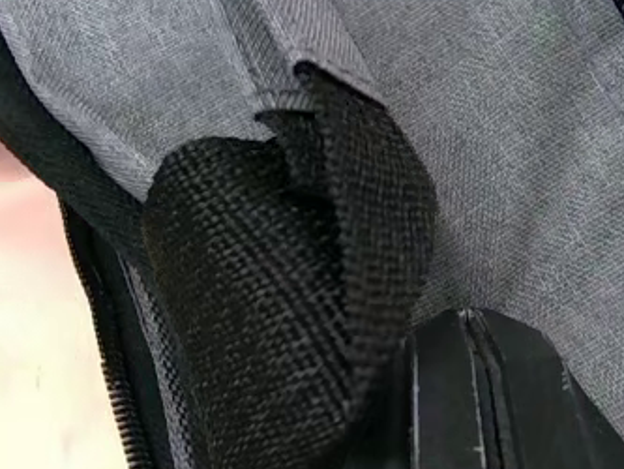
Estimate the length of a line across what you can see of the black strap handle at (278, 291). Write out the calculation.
Real span ≈ 3.2 cm
Edge pixels: (169, 324), (430, 246)
Apparent span = √((430 - 169)² + (324 - 246)²) = 272 px
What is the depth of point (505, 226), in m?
0.100
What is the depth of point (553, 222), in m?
0.100
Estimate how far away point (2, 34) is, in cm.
11.6
